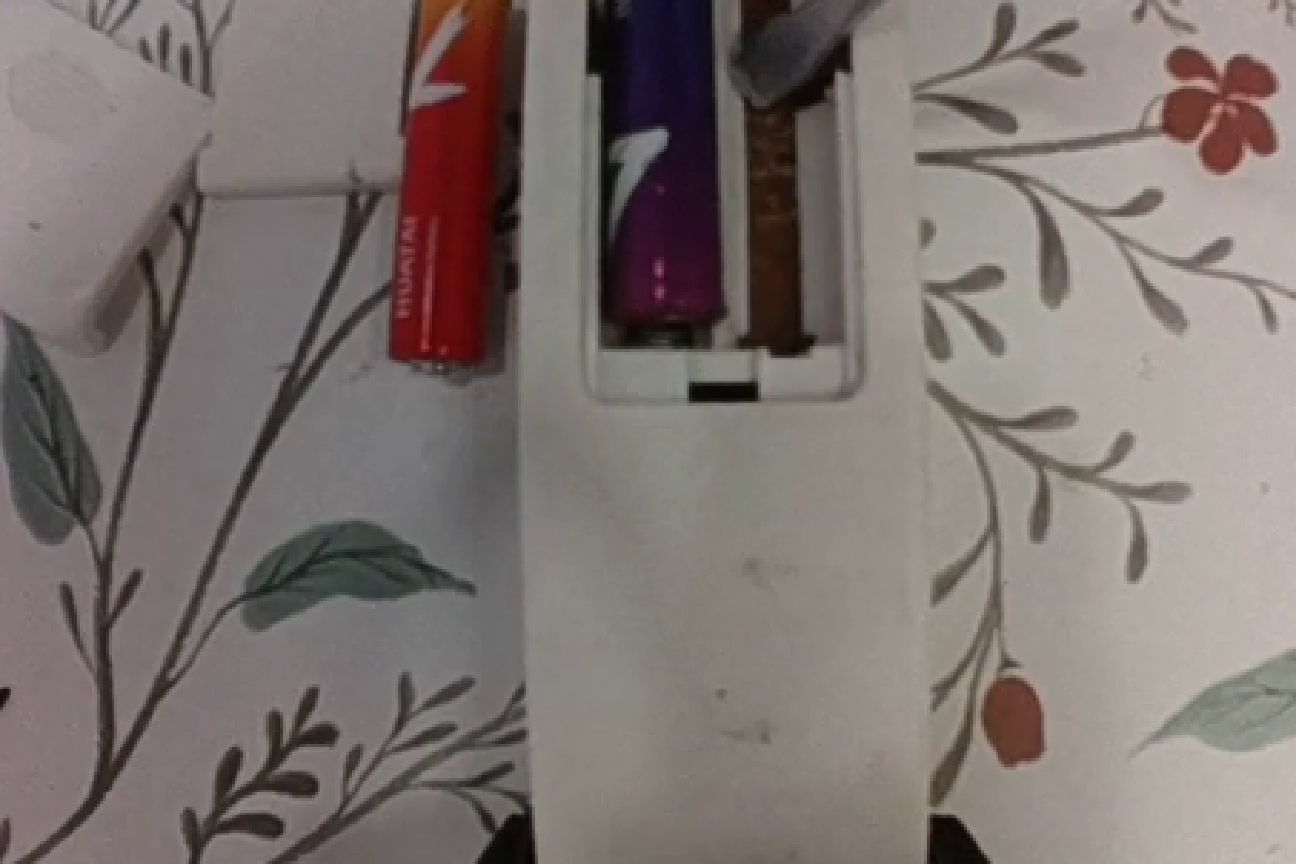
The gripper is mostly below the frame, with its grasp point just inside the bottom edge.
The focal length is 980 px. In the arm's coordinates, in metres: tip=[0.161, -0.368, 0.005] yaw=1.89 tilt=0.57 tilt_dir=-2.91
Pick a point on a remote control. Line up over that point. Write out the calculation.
Remote control: at (728, 668)
Going straight down, the gripper lands at: (736, 862)
Offset right in the picture ≈ -0.001 m
Offset up in the picture ≈ 0.025 m
Picture right, in the arm's axes = (cos(yaw), sin(yaw)) = (cos(1.89), sin(1.89)) = (-0.314, 0.949)
Picture up, in the arm's axes = (-sin(yaw), cos(yaw)) = (-0.949, -0.314)
Move = offset right × picture right + offset up × picture up = -0.001 × (-0.314, 0.949) + 0.025 × (-0.949, -0.314) = (-0.023, -0.009) m
New position = tip + move = (0.161, -0.368) + (-0.023, -0.009) = (0.138, -0.377) m
Length of the move = √((-0.023)² + (-0.009)²) = 0.025 m
Lined up already (within 0.02 m)? 0.025 ≥ 0.02, so no
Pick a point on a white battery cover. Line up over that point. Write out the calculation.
White battery cover: at (41, 167)
Going straight down, the gripper lands at: (736, 862)
Offset right in the picture ≈ -0.084 m
Offset up in the picture ≈ 0.075 m
Picture right, in the arm's axes = (cos(yaw), sin(yaw)) = (cos(1.89), sin(1.89)) = (-0.314, 0.949)
Picture up, in the arm's axes = (-sin(yaw), cos(yaw)) = (-0.949, -0.314)
Move = offset right × picture right + offset up × picture up = -0.084 × (-0.314, 0.949) + 0.075 × (-0.949, -0.314) = (-0.045, -0.103) m
New position = tip + move = (0.161, -0.368) + (-0.045, -0.103) = (0.116, -0.471) m
Length of the move = √((-0.045)² + (-0.103)²) = 0.112 m
Lined up already (within 0.02 m)? 0.112 ≥ 0.02, so no
